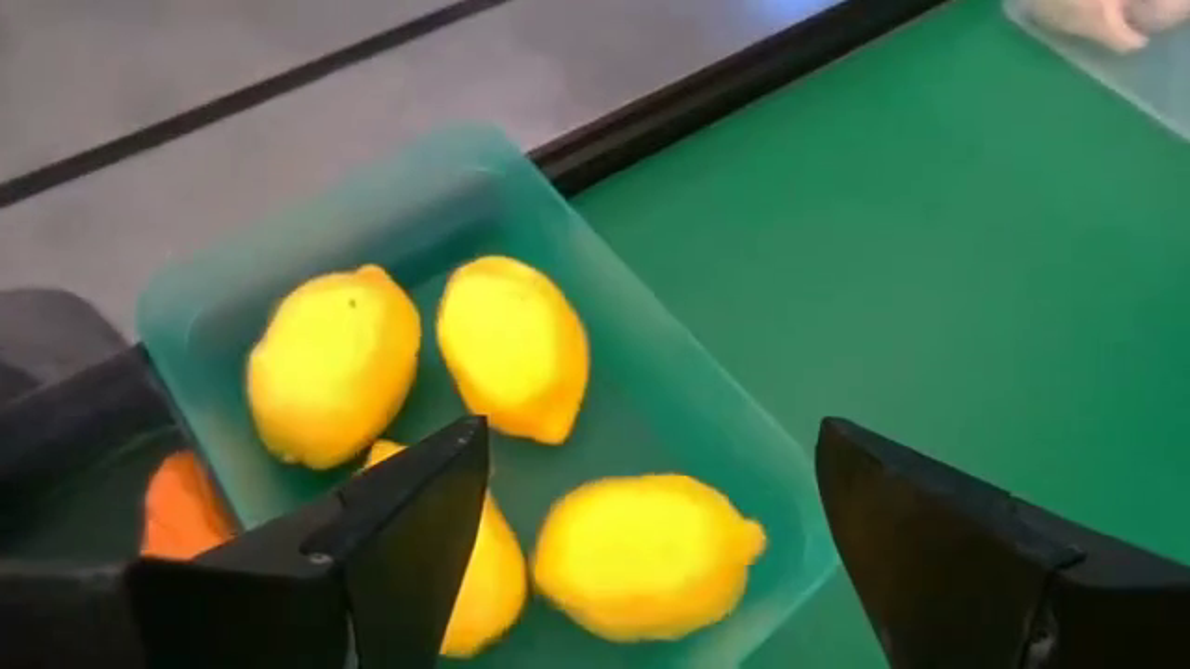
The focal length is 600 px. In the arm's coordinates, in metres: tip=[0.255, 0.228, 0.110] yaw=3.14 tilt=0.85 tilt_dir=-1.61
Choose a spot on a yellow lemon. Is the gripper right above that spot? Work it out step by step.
Yellow lemon: pixel (651, 547)
Spot straight below the gripper: (627, 529)
Gap right in the picture ≈ 0.007 m
Gap up in the picture ≈ -0.005 m
Picture right, in the arm's axes = (cos(yaw), sin(yaw)) = (cos(3.14), sin(3.14)) = (-1.000, 0.002)
Picture up, in the arm's axes = (-sin(yaw), cos(yaw)) = (-0.002, -1.000)
Move = gap right × picture right + gap up × picture up = 0.007 × (-1.000, 0.002) + (-0.005) × (-0.002, -1.000) = (-0.007, 0.005) m
New position = tip + move = (0.255, 0.228) + (-0.007, 0.005) = (0.248, 0.233) m
Length of the move = √((-0.007)² + 0.005²) = 0.009 m
Lined up (within 0.02 m)? 0.009 < 0.02, so yes
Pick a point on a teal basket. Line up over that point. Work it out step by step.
Teal basket: pixel (452, 203)
Spot straight below the gripper: (627, 529)
Gap right in the picture ≈ -0.063 m
Gap up in the picture ≈ 0.119 m
Picture right, in the arm's axes = (cos(yaw), sin(yaw)) = (cos(3.14), sin(3.14)) = (-1.000, 0.002)
Picture up, in the arm's axes = (-sin(yaw), cos(yaw)) = (-0.002, -1.000)
Move = gap right × picture right + gap up × picture up = -0.063 × (-1.000, 0.002) + 0.119 × (-0.002, -1.000) = (0.063, -0.119) m
New position = tip + move = (0.255, 0.228) + (0.063, -0.119) = (0.318, 0.109) m
Length of the move = √(0.063² + (-0.119)²) = 0.135 m
Already lined up (within 0.02 m)? 0.135 ≥ 0.02, so no
